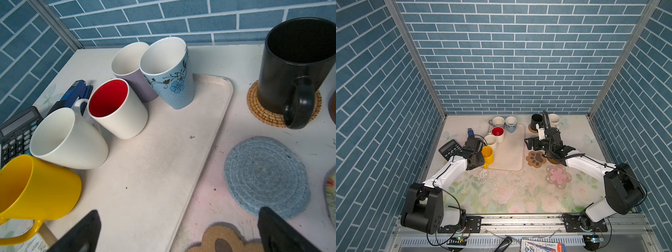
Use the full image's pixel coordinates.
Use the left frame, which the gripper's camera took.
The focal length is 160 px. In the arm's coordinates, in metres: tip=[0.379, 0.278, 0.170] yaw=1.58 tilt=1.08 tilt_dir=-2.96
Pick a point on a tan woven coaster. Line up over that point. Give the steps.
Tan woven coaster: pixel (256, 107)
Spot straight below the gripper: (209, 229)
Gap right in the image ≈ 0.100 m
Gap up in the image ≈ 0.167 m
Image right, in the arm's axes = (cos(yaw), sin(yaw)) = (cos(1.58), sin(1.58)) = (-0.009, 1.000)
Image up, in the arm's axes = (-sin(yaw), cos(yaw)) = (-1.000, -0.009)
Move = gap right * image right + gap up * image up = 0.100 * (-0.009, 1.000) + 0.167 * (-1.000, -0.009) = (-0.168, 0.098) m
New position = tip + move = (0.379, 0.278) + (-0.168, 0.098) = (0.211, 0.376) m
Length of the move = sqrt((-0.168)^2 + 0.098^2) = 0.194 m
Lined up before the move (within 0.02 m)? 0.194 >= 0.02, so no
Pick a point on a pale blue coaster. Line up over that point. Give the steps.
Pale blue coaster: pixel (266, 175)
Spot straight below the gripper: (209, 229)
Gap right in the image ≈ 0.085 m
Gap up in the image ≈ 0.057 m
Image right, in the arm's axes = (cos(yaw), sin(yaw)) = (cos(1.58), sin(1.58)) = (-0.009, 1.000)
Image up, in the arm's axes = (-sin(yaw), cos(yaw)) = (-1.000, -0.009)
Move = gap right * image right + gap up * image up = 0.085 * (-0.009, 1.000) + 0.057 * (-1.000, -0.009) = (-0.058, 0.084) m
New position = tip + move = (0.379, 0.278) + (-0.058, 0.084) = (0.321, 0.362) m
Length of the move = sqrt((-0.058)^2 + 0.084^2) = 0.102 m
Lined up before the move (within 0.02 m)? 0.102 >= 0.02, so no
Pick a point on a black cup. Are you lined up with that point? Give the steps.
Black cup: pixel (300, 64)
Spot straight below the gripper: (209, 229)
Gap right in the image ≈ 0.129 m
Gap up in the image ≈ 0.139 m
Image right, in the arm's axes = (cos(yaw), sin(yaw)) = (cos(1.58), sin(1.58)) = (-0.009, 1.000)
Image up, in the arm's axes = (-sin(yaw), cos(yaw)) = (-1.000, -0.009)
Move = gap right * image right + gap up * image up = 0.129 * (-0.009, 1.000) + 0.139 * (-1.000, -0.009) = (-0.140, 0.128) m
New position = tip + move = (0.379, 0.278) + (-0.140, 0.128) = (0.239, 0.406) m
Length of the move = sqrt((-0.140)^2 + 0.128^2) = 0.190 m
Lined up (within 0.02 m)? 0.190 >= 0.02, so no
